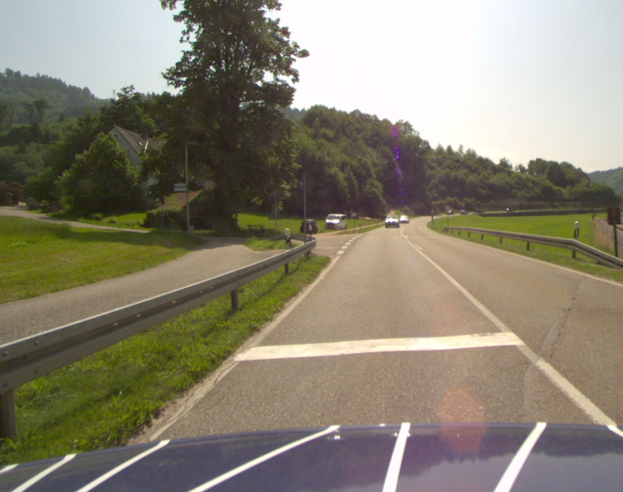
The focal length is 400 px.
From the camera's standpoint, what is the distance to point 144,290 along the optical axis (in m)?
10.2

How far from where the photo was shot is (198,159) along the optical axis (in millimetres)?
39312

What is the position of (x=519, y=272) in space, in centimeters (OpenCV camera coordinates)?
(566, 76, 998)

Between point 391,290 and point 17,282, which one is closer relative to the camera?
point 391,290

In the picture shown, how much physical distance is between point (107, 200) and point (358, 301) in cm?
6478

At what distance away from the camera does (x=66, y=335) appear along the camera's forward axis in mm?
6470

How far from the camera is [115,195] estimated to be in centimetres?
6443

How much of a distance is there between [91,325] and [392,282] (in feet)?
19.8

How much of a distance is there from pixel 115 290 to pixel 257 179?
27.1 m

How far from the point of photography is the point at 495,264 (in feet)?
39.8

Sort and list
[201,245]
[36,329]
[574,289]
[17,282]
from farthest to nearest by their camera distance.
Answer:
1. [201,245]
2. [17,282]
3. [574,289]
4. [36,329]

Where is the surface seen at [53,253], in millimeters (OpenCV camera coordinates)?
(-8219, 195, 15939)

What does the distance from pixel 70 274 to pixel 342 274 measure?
6.99 m

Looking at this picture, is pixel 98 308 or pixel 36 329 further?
pixel 98 308

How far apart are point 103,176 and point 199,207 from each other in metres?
23.8

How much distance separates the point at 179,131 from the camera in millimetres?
34823

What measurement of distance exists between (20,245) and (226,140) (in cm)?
2568

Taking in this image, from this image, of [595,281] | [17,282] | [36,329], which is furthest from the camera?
[17,282]

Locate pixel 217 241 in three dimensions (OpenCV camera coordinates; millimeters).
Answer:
(-6244, -403, 31412)

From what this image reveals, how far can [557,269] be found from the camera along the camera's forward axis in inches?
396

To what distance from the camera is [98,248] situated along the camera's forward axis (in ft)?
60.6

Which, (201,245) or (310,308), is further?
(201,245)

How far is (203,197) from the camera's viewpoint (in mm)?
42914
